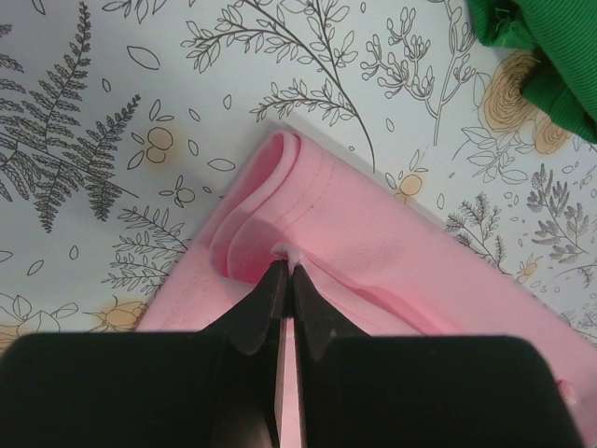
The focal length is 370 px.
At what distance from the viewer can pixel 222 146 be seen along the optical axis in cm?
14.0

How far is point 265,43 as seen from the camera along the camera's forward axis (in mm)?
127

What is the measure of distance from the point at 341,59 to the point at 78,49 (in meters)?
0.089

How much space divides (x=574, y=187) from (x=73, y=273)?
27.6cm

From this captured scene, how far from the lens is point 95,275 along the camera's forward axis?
0.150m

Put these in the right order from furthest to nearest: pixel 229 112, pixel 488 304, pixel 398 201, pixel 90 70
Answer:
pixel 488 304 > pixel 398 201 > pixel 229 112 > pixel 90 70

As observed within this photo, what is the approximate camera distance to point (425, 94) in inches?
6.18

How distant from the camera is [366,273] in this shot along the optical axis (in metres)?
0.185

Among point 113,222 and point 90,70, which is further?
point 113,222

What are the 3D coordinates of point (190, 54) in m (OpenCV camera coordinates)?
(-0.033, -0.058, 0.121)

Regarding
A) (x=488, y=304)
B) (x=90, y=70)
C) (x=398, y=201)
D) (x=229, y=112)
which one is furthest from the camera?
(x=488, y=304)

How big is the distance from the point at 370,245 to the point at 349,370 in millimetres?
151

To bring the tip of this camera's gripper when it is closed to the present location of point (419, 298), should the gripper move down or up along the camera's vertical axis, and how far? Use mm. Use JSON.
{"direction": "down", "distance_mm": 23}

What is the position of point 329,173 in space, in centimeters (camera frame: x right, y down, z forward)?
(1.6, -2.3, 15.4)

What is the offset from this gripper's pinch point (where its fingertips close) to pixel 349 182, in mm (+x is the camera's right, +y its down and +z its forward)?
(27, -38, 11)

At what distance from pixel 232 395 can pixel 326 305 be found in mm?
59

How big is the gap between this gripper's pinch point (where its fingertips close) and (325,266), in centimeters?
3.1

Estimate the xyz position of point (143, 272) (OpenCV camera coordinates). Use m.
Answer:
(-0.063, 0.019, 0.156)

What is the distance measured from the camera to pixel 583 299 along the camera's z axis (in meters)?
0.300

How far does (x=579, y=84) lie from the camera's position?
0.139 m

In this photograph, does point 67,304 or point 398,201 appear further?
point 398,201

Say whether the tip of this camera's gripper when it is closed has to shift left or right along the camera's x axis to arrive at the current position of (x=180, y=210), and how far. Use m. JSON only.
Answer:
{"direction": "left", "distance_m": 0.043}

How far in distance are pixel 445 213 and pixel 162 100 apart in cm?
15.1

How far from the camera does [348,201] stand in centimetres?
16.4

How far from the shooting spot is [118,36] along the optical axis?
0.112m

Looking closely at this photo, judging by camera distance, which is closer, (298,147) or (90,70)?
(90,70)
